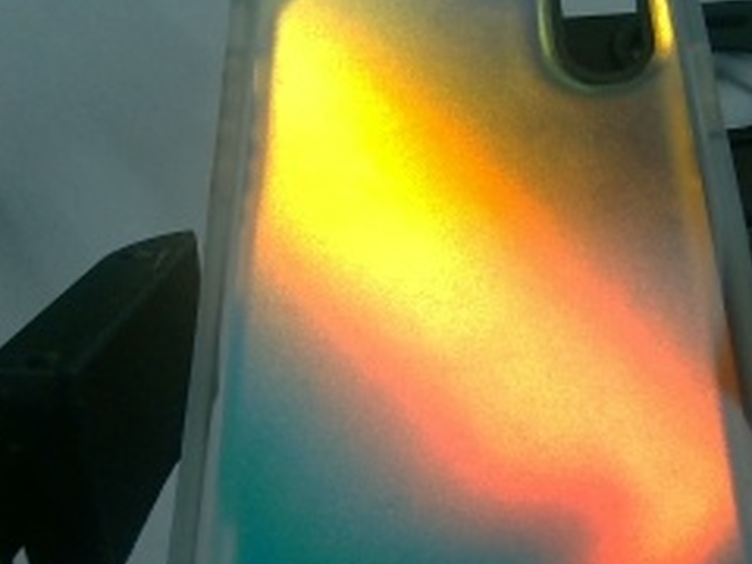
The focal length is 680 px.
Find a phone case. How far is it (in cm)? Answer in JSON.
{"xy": [487, 484], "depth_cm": 7.5}
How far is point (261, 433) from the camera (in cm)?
7.9
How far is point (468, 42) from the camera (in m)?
0.095
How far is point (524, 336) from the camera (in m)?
0.081
